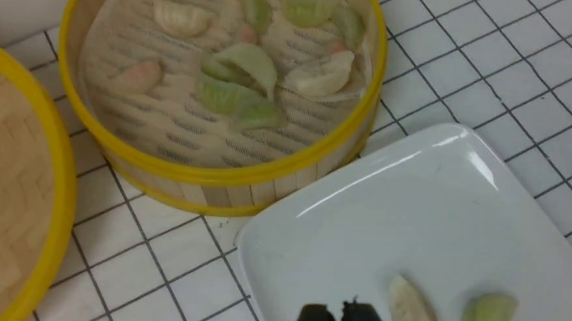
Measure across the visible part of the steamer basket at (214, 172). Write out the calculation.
True size ≈ 23.5 cm
Edge pixels: (65, 87), (380, 87)
Apparent size = 380 - 65 = 315 px
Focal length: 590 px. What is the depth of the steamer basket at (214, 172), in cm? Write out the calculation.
Distance from the camera = focal length * true size / apparent size = 590 * 23.5 / 315 = 44.0 cm
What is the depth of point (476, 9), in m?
0.59
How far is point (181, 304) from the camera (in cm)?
44.8
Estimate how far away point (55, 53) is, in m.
0.54
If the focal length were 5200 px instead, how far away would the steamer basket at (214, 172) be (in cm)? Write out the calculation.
Distance from the camera = focal length * true size / apparent size = 5200 * 23.5 / 315 = 387.9 cm
